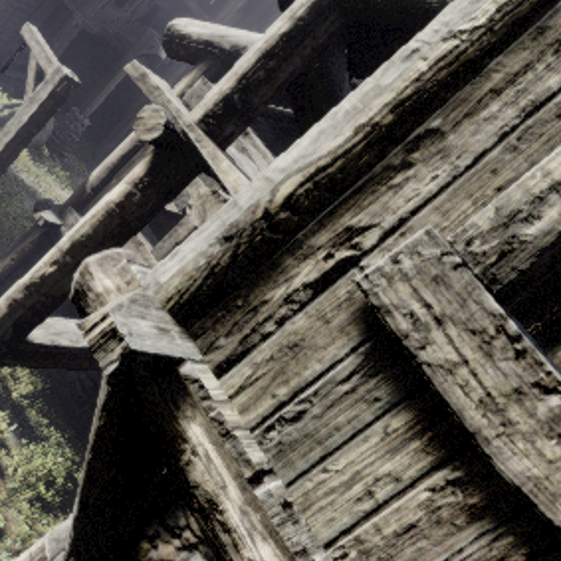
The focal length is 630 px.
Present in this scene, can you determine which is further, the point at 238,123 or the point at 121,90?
the point at 121,90

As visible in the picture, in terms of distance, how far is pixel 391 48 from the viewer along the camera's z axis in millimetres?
6129

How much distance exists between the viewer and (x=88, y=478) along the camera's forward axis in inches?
141

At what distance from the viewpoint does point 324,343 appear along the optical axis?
2220mm

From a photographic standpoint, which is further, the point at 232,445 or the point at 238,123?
the point at 238,123

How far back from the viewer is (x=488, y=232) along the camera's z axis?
2020mm

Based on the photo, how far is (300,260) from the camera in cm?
232

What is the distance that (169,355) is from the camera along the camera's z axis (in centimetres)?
220

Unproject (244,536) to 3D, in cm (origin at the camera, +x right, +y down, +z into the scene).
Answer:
(-12, 86, 208)

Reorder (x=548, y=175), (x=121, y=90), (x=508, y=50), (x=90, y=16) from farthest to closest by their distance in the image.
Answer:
(x=121, y=90), (x=90, y=16), (x=508, y=50), (x=548, y=175)

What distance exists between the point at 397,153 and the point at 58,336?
5376 millimetres

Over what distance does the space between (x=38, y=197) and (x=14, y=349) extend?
12.1 metres

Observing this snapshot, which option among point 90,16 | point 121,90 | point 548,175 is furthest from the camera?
point 121,90

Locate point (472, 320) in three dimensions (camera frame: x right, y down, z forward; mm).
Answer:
(592, 127, 1961)

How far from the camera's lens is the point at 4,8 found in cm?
2097

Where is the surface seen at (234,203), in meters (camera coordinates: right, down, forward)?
(-0.17, -0.29, 2.42)

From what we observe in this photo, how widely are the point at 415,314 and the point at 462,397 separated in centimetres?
30

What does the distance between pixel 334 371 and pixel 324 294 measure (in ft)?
0.91

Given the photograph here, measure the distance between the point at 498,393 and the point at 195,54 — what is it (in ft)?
25.2

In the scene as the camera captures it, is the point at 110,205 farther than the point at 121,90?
No

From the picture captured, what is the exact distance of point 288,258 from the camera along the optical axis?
234cm

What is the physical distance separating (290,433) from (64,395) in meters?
10.1

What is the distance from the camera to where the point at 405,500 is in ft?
6.59
